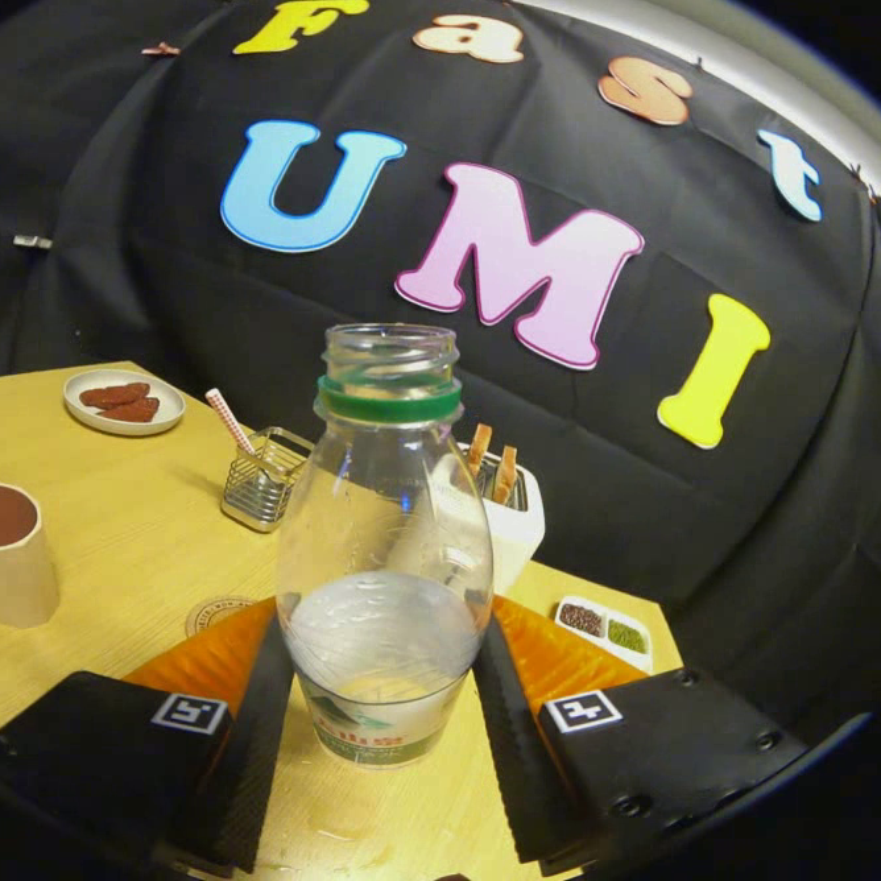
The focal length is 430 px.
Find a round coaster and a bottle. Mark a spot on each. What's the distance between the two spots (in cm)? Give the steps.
Round coaster: pixel (214, 608), depth ≈ 33.3 cm
Bottle: pixel (384, 555), depth ≈ 9.2 cm
Offset across the image ≈ 21.9 cm
Depth offset = 33.3 - 9.2 = 24.1 cm
Straight-line distance = √(offset across the image² + depth offset²) = √(21.9² + 24.1²) = 32.6 cm
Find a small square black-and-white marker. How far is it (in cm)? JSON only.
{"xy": [191, 714], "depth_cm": 6.2}
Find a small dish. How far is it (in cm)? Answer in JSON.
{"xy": [96, 377], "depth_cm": 66.4}
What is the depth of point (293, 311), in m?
0.725
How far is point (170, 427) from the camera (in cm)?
63.4
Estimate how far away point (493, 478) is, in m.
0.447
